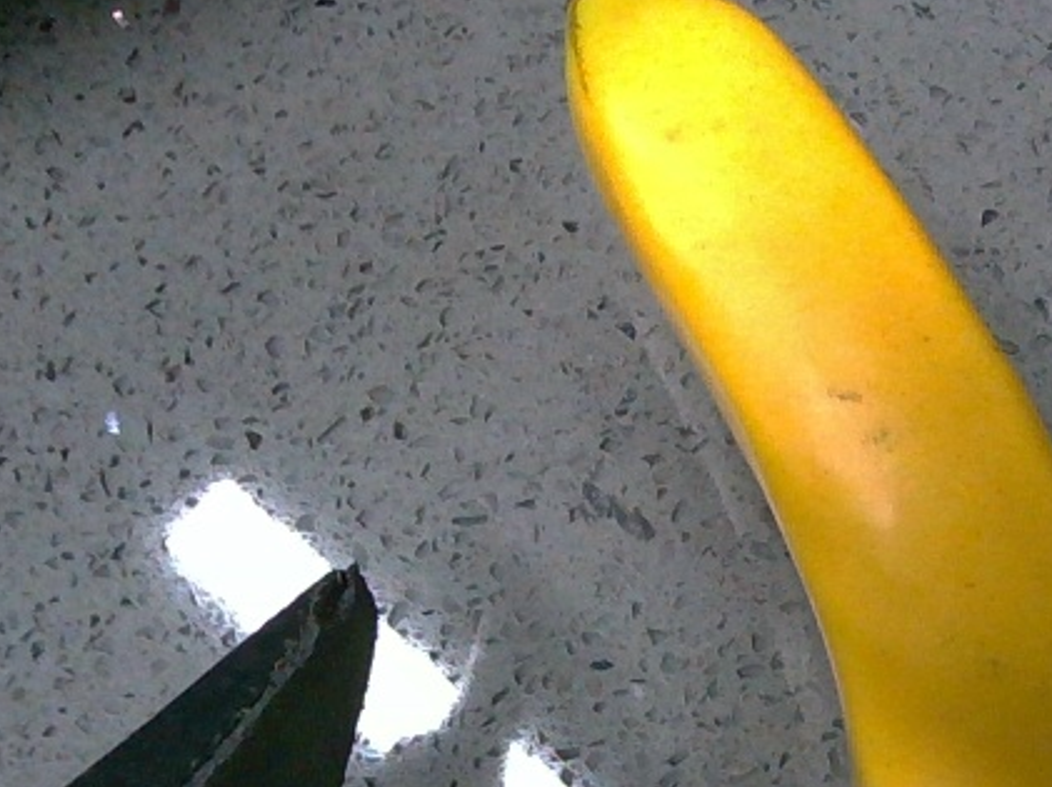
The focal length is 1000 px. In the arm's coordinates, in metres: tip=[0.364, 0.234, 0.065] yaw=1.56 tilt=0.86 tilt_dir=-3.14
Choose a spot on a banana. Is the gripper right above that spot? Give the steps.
Banana: at (865, 428)
Spot straight below the gripper: (721, 622)
Offset right in the image ≈ 0.014 m
Offset up in the image ≈ 0.016 m
Image right, in the arm's axes = (cos(yaw), sin(yaw)) = (cos(1.56), sin(1.56)) = (0.011, 1.000)
Image up, in the arm's axes = (-sin(yaw), cos(yaw)) = (-1.000, 0.011)
Move = offset right · image right + offset up · image up = 0.014 · (0.011, 1.000) + 0.016 · (-1.000, 0.011) = (-0.016, 0.014) m
Target = tip + move = (0.364, 0.234) + (-0.016, 0.014) = (0.348, 0.248) m
Length of the move = √((-0.016)² + 0.014²) = 0.021 m
Lined up (within 0.02 m)? 0.021 ≥ 0.02, so no
